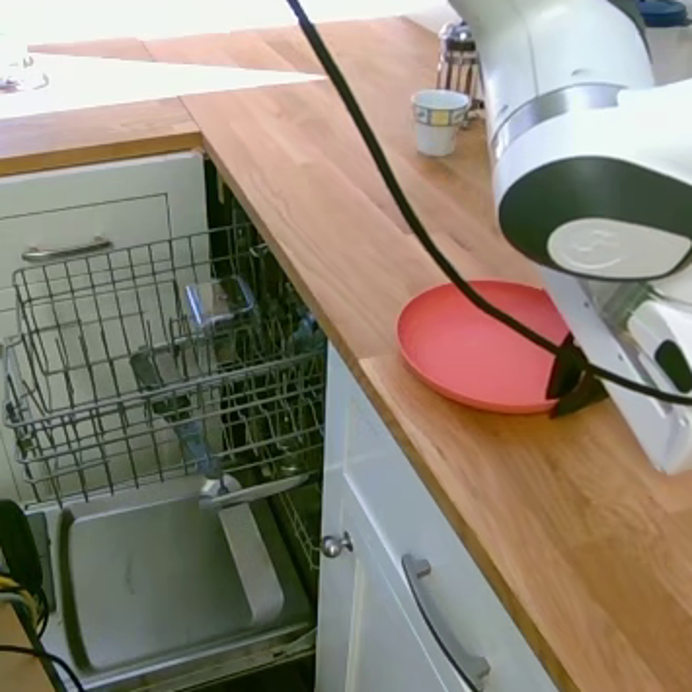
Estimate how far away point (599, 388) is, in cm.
55.8
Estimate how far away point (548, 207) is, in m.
0.380
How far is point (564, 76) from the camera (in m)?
0.400
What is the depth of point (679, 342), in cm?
44.3
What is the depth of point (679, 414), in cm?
47.1
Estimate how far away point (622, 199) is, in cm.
36.5
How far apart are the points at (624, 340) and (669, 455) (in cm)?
7.9
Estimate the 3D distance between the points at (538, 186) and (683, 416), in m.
0.191
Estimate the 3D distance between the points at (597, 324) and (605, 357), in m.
0.024
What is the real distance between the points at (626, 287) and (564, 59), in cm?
14.6
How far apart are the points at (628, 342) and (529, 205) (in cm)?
18.1
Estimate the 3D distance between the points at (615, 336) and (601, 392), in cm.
5.9
